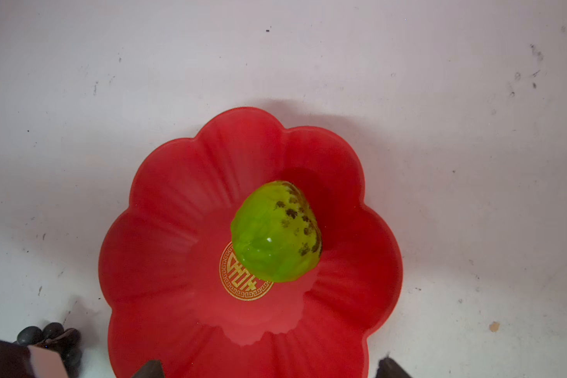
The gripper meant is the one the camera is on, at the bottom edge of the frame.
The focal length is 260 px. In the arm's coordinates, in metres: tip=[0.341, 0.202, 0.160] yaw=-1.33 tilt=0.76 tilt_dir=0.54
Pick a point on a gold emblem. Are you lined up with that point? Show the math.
Gold emblem: at (241, 285)
Spot straight below the gripper: (309, 328)
Error right in the image ≈ -0.066 m
Error up in the image ≈ 0.035 m
Image right, in the arm's axes = (cos(yaw), sin(yaw)) = (cos(-1.33), sin(-1.33)) = (0.238, -0.971)
Image up, in the arm's axes = (-sin(yaw), cos(yaw)) = (0.971, 0.238)
Move = error right * image right + error up * image up = -0.066 * (0.238, -0.971) + 0.035 * (0.971, 0.238) = (0.018, 0.072) m
Goal = tip + move = (0.341, 0.202) + (0.018, 0.072) = (0.359, 0.274) m
Length of the move = sqrt(0.018^2 + 0.072^2) = 0.074 m
Lined up (within 0.02 m)? 0.074 >= 0.02, so no
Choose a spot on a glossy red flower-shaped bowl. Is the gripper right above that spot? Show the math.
Glossy red flower-shaped bowl: at (259, 347)
Spot straight below the gripper: (309, 328)
Error right in the image ≈ -0.046 m
Error up in the image ≈ -0.017 m
Image right, in the arm's axes = (cos(yaw), sin(yaw)) = (cos(-1.33), sin(-1.33)) = (0.238, -0.971)
Image up, in the arm's axes = (-sin(yaw), cos(yaw)) = (0.971, 0.238)
Move = error right * image right + error up * image up = -0.046 * (0.238, -0.971) + (-0.017) * (0.971, 0.238) = (-0.027, 0.041) m
Goal = tip + move = (0.341, 0.202) + (-0.027, 0.041) = (0.314, 0.243) m
Length of the move = sqrt((-0.027)^2 + 0.041^2) = 0.049 m
Lined up (within 0.02 m)? 0.049 >= 0.02, so no
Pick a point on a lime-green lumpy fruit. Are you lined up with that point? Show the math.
Lime-green lumpy fruit: at (278, 246)
Spot straight below the gripper: (309, 328)
Error right in the image ≈ -0.012 m
Error up in the image ≈ 0.056 m
Image right, in the arm's axes = (cos(yaw), sin(yaw)) = (cos(-1.33), sin(-1.33)) = (0.238, -0.971)
Image up, in the arm's axes = (-sin(yaw), cos(yaw)) = (0.971, 0.238)
Move = error right * image right + error up * image up = -0.012 * (0.238, -0.971) + 0.056 * (0.971, 0.238) = (0.052, 0.025) m
Goal = tip + move = (0.341, 0.202) + (0.052, 0.025) = (0.393, 0.227) m
Length of the move = sqrt(0.052^2 + 0.025^2) = 0.058 m
Lined up (within 0.02 m)? 0.058 >= 0.02, so no
